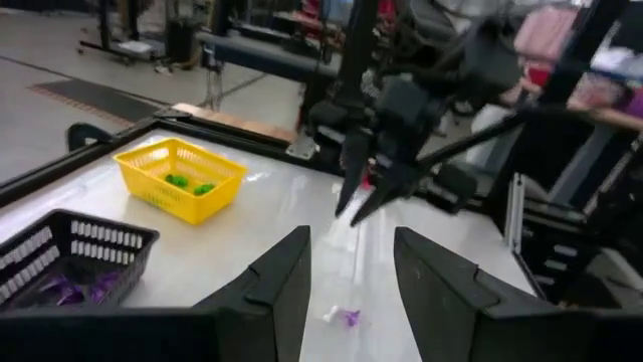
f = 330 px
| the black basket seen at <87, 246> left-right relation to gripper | Left |
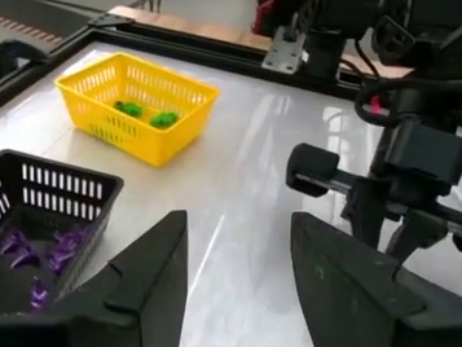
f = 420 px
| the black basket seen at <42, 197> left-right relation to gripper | Left |
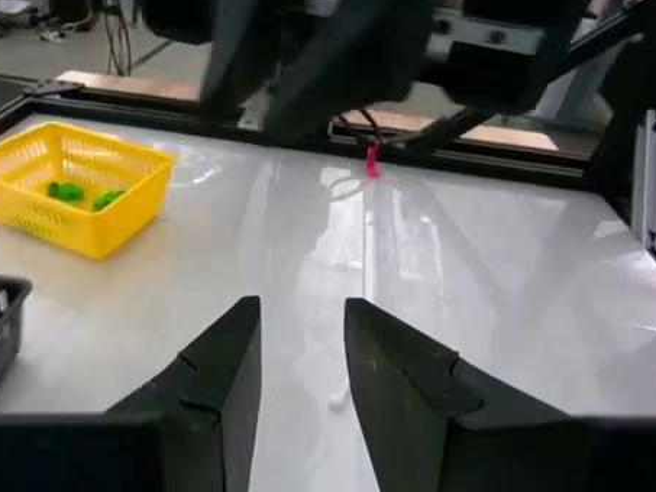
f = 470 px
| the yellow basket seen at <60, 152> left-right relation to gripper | Left |
